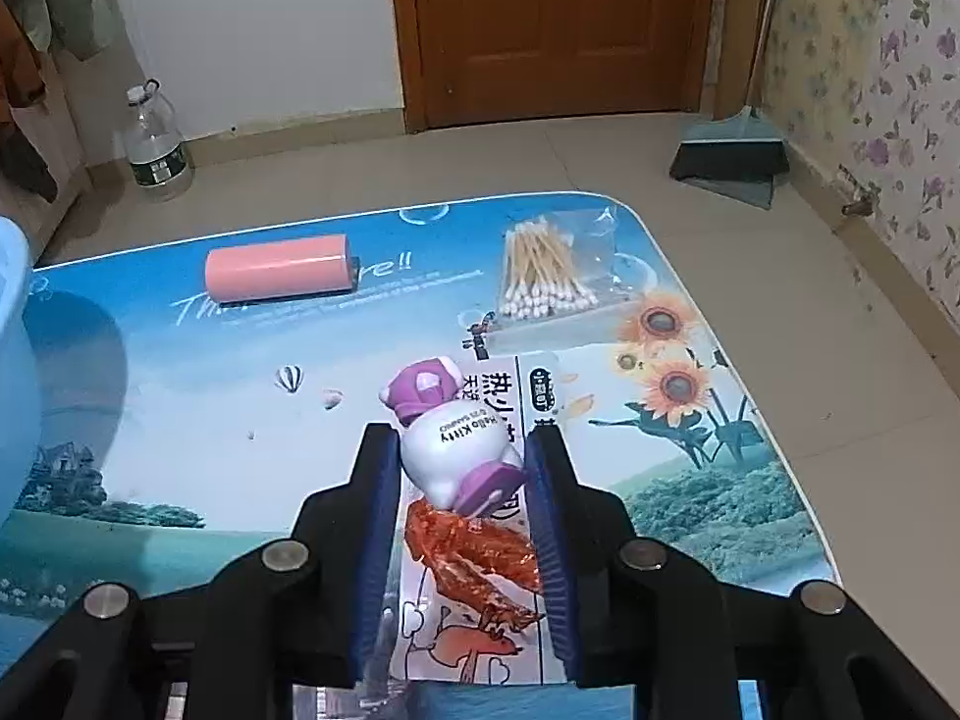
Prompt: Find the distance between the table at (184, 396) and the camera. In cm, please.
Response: 29.2 cm

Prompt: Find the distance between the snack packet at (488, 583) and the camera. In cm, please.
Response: 20.0 cm

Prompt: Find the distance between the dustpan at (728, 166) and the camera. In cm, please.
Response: 135.8 cm

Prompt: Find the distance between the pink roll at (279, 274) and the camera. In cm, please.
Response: 33.6 cm

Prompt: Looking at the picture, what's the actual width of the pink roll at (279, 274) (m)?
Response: 0.034 m

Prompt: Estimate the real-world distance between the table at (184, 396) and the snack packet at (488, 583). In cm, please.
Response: 18.9 cm

